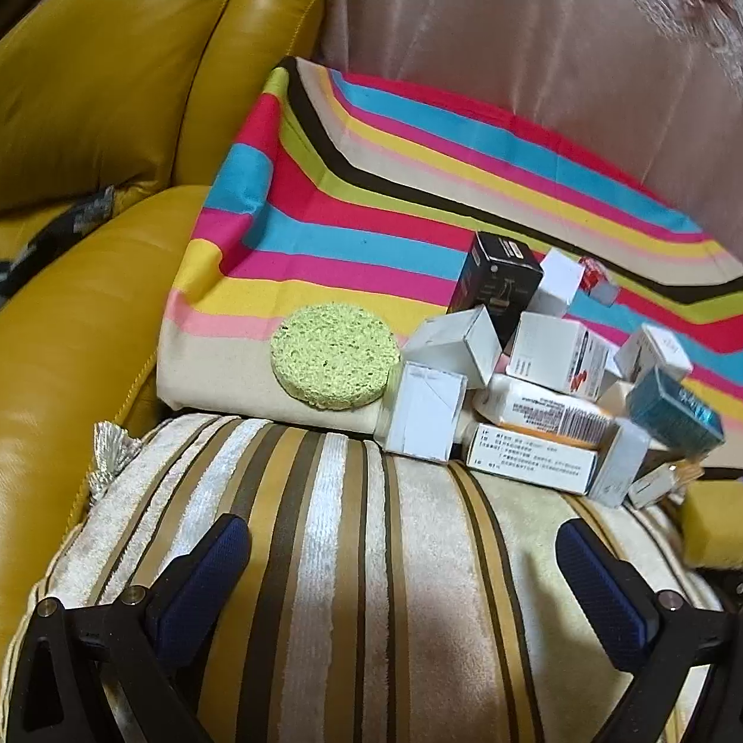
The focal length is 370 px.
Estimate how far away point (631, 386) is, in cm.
21.4
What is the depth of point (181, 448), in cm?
14.0
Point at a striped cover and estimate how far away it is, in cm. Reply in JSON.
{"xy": [354, 189], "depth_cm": 37.7}
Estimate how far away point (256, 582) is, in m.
0.091
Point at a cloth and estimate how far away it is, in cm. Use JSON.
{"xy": [400, 603], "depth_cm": 9.8}
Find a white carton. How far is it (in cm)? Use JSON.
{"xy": [460, 342], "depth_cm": 19.1}
